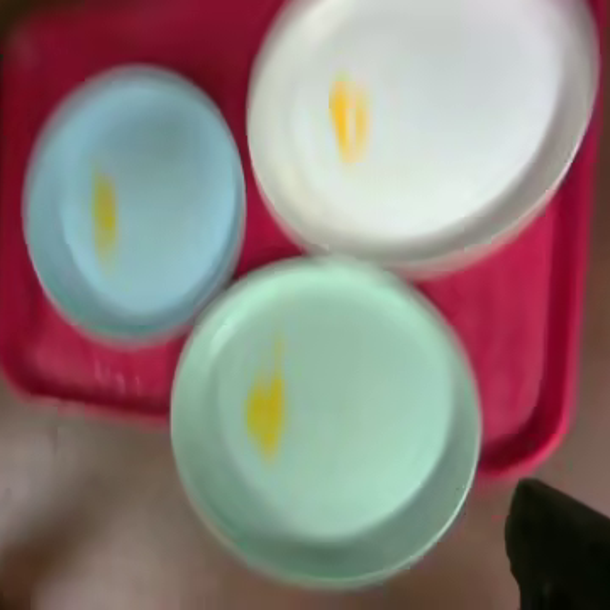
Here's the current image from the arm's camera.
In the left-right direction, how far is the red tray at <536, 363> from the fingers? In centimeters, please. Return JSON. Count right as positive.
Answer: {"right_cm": 16.3}
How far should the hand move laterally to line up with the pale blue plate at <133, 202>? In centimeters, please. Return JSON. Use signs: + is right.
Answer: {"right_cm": -8.5}
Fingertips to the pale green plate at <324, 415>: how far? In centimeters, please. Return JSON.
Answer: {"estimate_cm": 25.4}
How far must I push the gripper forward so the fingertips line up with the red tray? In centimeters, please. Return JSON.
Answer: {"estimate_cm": 19.4}
